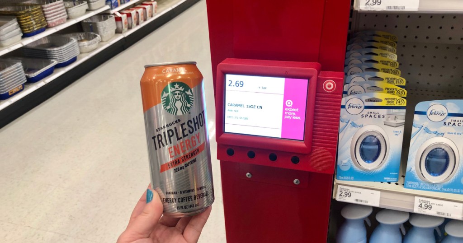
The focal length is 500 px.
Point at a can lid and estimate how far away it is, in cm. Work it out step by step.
Location: (170, 63)
Edge pixels: (145, 66), (196, 62)
Span in pixels = sqrt((196 - 145)^2 + (66 - 62)^2) = 51 px
Real span ≈ 6.0 cm
Depth = focal length * real span / span in pixels = 500 * 6.0 / 51 = 58.8 cm
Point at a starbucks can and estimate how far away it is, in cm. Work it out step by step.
Location: (177, 136)
Edge pixels: (169, 63), (187, 216)
Span in pixels = sqrt((187 - 169)^2 + (216 - 63)^2) = 154 px
Real span ≈ 17.9 cm
Depth = focal length * real span / span in pixels = 500 * 17.9 / 154 = 58.1 cm
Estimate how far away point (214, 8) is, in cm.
61.5
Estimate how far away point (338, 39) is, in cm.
58.0
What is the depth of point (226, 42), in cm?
63.0
